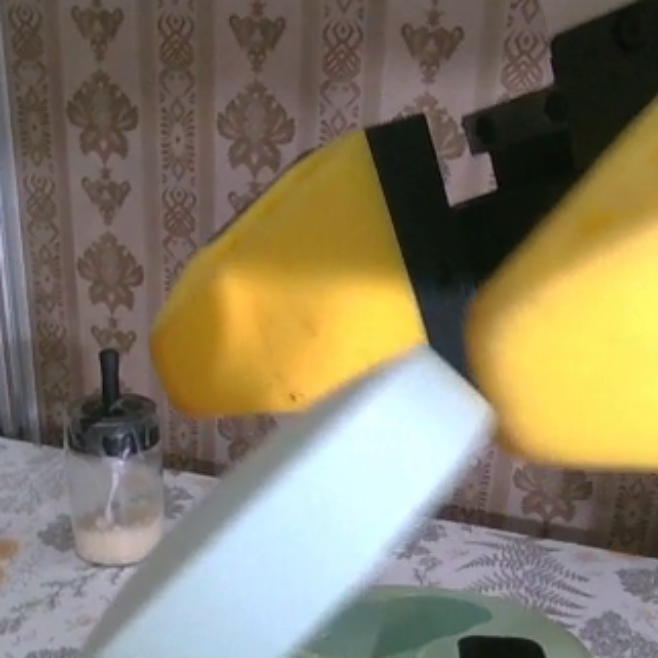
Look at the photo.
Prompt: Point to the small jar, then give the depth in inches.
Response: (113, 484), 21.4 inches

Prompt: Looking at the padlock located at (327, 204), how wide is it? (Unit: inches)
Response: Not visible.

